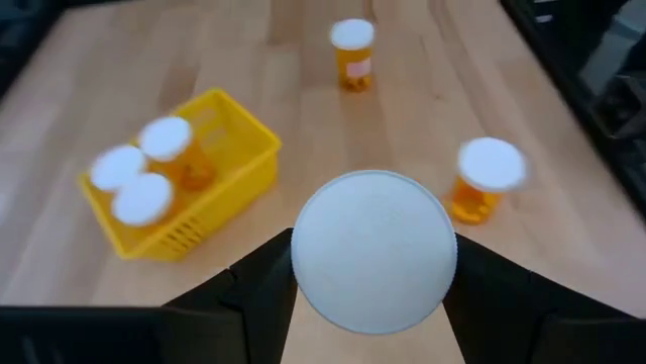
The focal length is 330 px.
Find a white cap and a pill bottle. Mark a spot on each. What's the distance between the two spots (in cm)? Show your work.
White cap: pixel (375, 246), depth ≈ 8.1 cm
Pill bottle: pixel (492, 166), depth ≈ 22.9 cm
Offset across the image ≈ 10.8 cm
Depth offset = 22.9 - 8.1 = 14.8 cm
Straight-line distance = √(offset across the image² + depth offset²) = √(10.8² + 14.8²) = 18.3 cm
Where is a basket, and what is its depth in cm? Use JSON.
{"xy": [240, 145], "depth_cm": 35.1}
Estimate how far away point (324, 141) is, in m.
0.347
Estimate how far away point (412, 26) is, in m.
0.440
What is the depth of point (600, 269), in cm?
24.6
